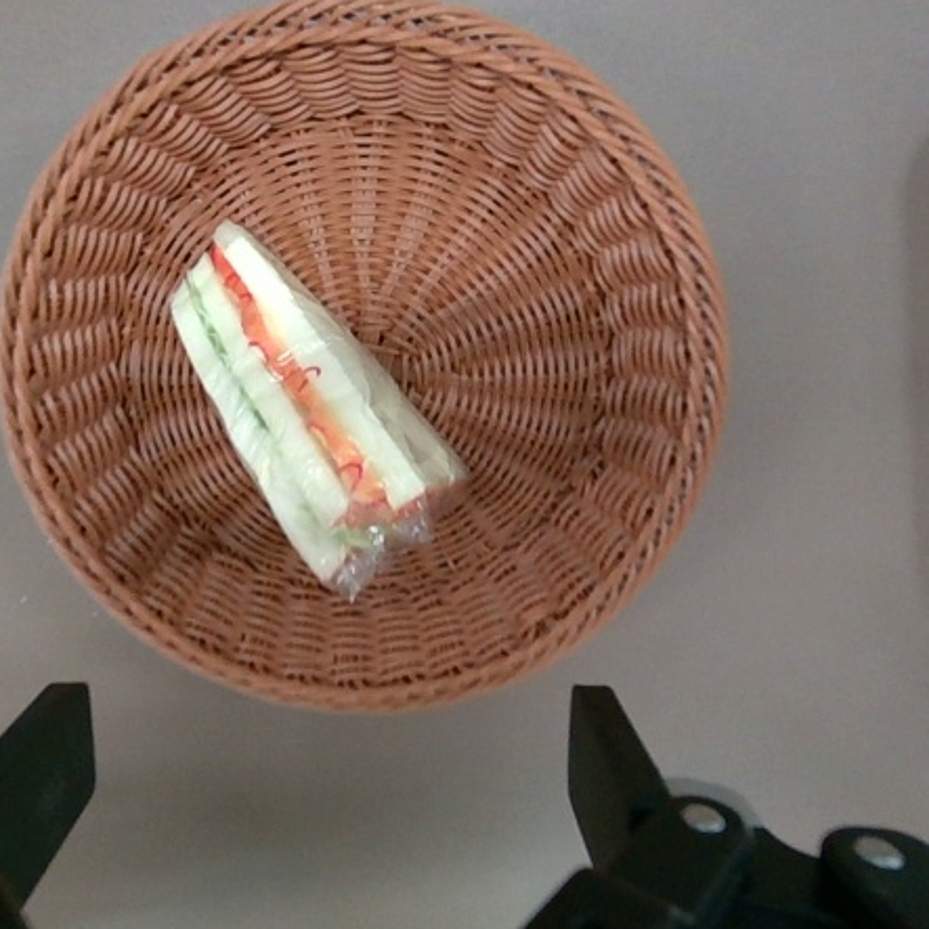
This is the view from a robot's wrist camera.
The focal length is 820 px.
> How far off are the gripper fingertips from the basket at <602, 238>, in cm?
24.1 cm, roughly.
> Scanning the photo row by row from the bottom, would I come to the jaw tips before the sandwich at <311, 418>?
Yes.
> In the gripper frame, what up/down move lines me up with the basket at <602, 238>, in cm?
In the end effector's frame, the vertical correction needed to align with the basket at <602, 238> is 10.4 cm up.
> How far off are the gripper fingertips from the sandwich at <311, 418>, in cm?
13.1 cm, roughly.
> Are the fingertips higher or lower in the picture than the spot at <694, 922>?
In the picture, the fingertips appear higher than the spot at <694, 922>.
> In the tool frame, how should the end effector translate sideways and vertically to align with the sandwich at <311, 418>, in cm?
It's 1.7 cm left and 3.9 cm up in the gripper's frame.
